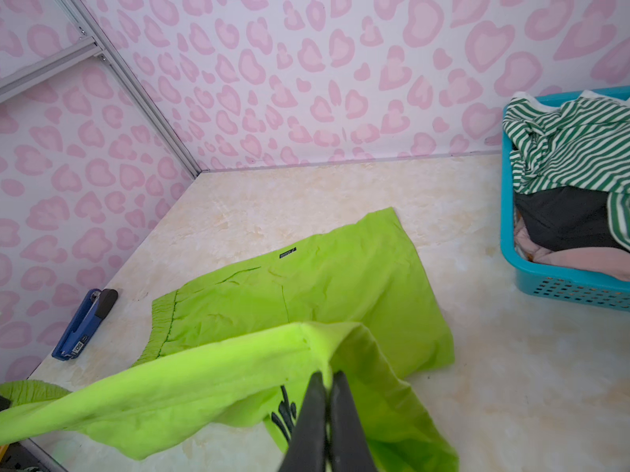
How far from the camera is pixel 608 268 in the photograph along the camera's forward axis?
240 mm

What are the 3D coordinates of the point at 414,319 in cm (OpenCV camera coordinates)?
(14.4, 11.3, 37.5)

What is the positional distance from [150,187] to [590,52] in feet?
3.507

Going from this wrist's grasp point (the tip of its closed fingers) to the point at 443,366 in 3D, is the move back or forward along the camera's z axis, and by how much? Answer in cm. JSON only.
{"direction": "forward", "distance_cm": 24.5}

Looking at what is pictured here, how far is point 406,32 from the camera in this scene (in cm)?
47.4

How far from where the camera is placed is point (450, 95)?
516 millimetres

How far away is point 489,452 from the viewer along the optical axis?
0.277 meters

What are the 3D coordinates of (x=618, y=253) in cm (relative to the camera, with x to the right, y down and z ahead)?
(29.9, 1.6, 24.7)

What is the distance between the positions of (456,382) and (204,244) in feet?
1.939

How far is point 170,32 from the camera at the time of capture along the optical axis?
0.642m

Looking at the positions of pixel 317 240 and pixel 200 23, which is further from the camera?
pixel 200 23

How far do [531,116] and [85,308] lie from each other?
953 mm

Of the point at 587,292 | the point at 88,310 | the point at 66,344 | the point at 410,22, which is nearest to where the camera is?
the point at 587,292

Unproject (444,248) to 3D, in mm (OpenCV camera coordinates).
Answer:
(222, 20, 443)

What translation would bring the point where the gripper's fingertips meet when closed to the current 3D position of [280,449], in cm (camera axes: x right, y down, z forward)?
(-4.7, 20.9, 25.0)

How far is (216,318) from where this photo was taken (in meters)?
0.489

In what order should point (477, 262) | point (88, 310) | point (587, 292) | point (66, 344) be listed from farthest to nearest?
1. point (88, 310)
2. point (66, 344)
3. point (477, 262)
4. point (587, 292)

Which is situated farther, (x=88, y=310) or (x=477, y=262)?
(x=88, y=310)

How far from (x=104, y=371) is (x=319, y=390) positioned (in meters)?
0.635

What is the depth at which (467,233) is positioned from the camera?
445mm

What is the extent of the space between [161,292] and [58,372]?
9.35 inches

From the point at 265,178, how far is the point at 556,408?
72.3 centimetres

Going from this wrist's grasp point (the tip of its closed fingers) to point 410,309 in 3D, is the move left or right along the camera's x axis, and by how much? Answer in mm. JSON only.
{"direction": "right", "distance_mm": 139}

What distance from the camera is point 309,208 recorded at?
0.625 m

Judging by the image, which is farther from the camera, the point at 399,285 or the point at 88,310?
the point at 88,310

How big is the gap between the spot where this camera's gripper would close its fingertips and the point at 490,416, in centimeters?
31.5

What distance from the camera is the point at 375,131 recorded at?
2.063 feet
